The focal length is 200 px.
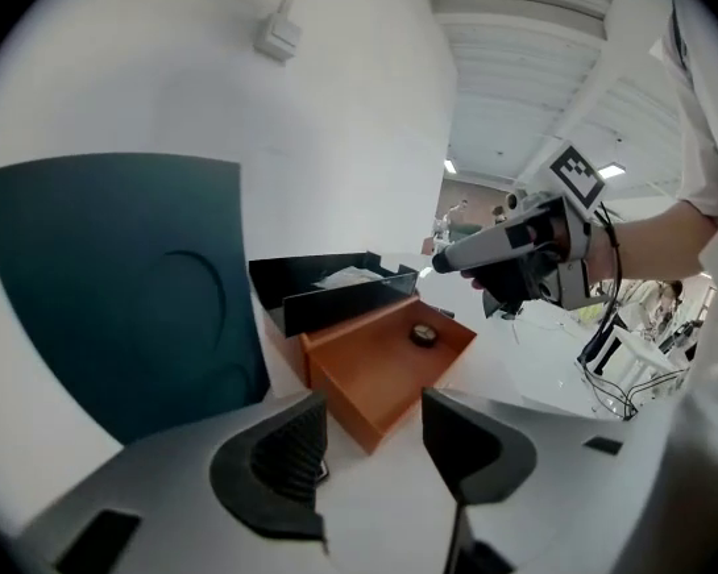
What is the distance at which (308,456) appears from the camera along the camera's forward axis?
67mm

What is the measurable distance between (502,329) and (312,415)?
98.29 inches

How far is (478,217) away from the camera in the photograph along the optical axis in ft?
13.278

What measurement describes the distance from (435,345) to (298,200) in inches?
18.59

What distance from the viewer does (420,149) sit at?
3.539 feet

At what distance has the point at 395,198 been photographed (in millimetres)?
997

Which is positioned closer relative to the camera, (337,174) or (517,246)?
(517,246)

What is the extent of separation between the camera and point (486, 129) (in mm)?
2214

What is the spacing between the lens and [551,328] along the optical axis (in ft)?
6.470

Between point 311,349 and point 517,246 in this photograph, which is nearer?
point 517,246

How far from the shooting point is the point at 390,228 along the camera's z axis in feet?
3.486

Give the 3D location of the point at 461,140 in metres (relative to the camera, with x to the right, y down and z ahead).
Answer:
(1.797, -2.652, 2.848)

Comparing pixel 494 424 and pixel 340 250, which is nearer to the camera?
pixel 494 424

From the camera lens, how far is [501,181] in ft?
12.294

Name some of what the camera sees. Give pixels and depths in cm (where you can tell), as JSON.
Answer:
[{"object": "round compact", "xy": [422, 333], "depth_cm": 32.7}, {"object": "dark teal box", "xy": [108, 290]}]

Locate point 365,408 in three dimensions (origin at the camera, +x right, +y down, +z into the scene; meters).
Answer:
(0.007, 0.145, 0.213)

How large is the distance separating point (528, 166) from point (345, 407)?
4859 mm

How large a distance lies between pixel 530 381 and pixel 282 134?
6.945 ft
